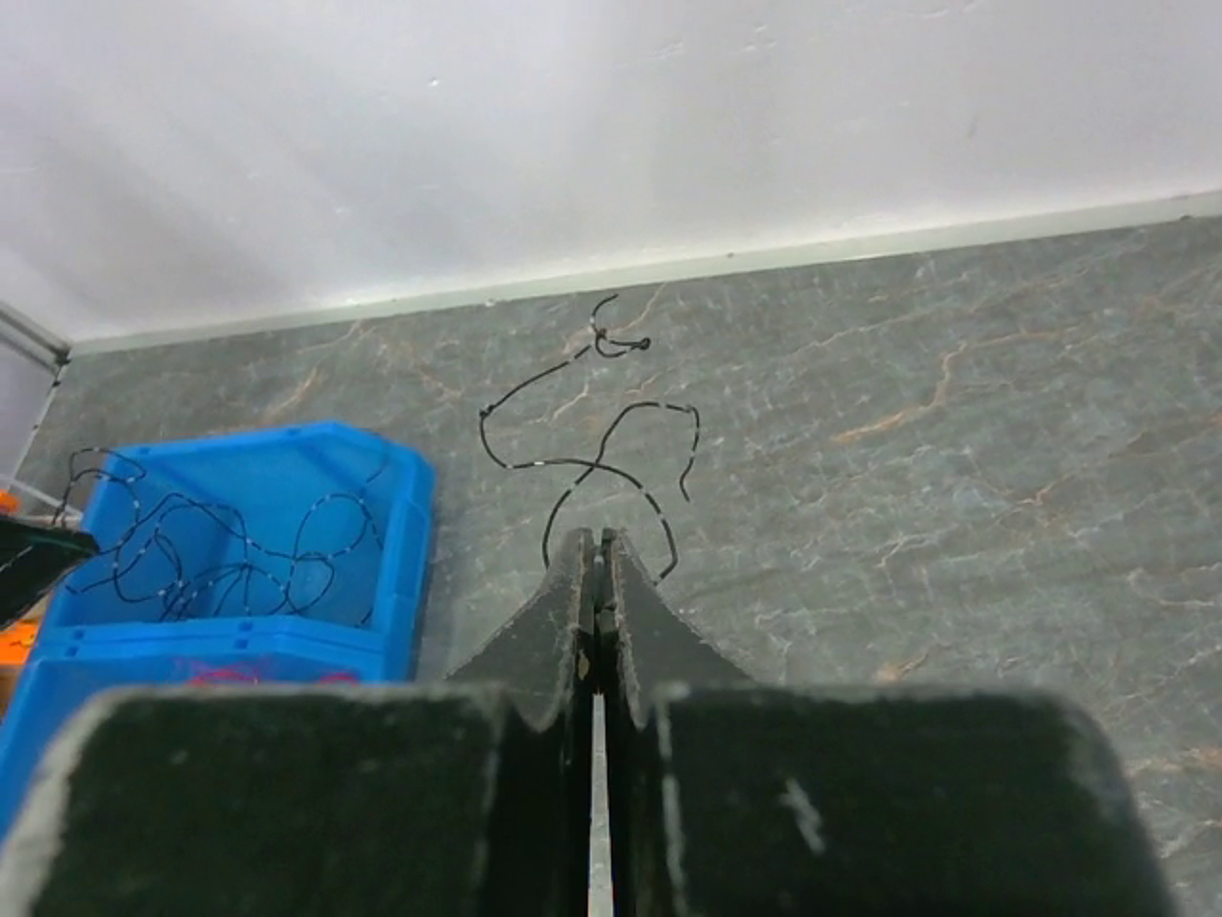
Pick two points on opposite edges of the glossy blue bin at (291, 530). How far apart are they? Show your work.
Physical size ≈ 25.2 cm
Opposite edges: (83, 523), (427, 558)
Size in pixels = √((427 - 83)² + (558 - 523)²) = 346 px
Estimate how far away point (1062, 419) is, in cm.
49.6
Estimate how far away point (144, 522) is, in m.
0.58
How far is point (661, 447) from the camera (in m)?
0.57
